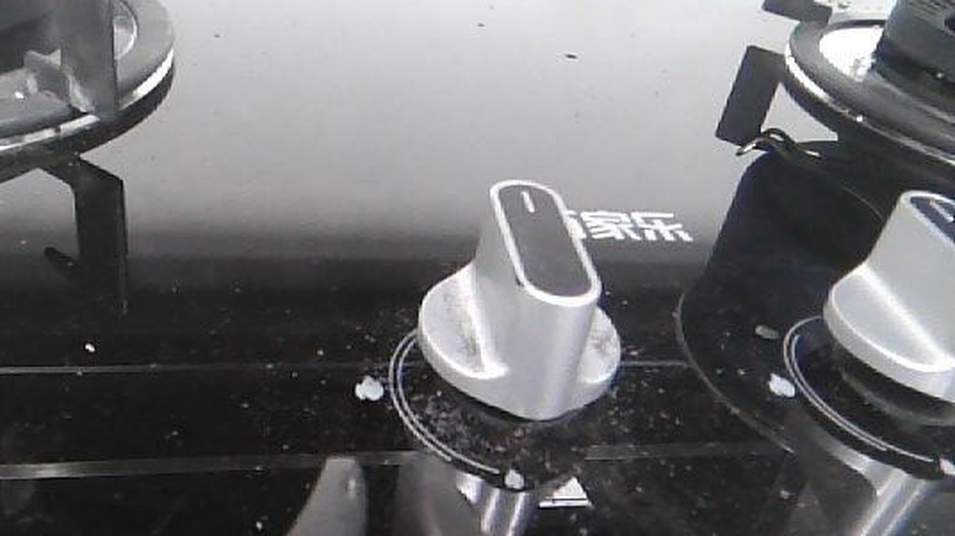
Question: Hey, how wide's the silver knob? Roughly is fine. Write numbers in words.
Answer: thirty-eight millimetres

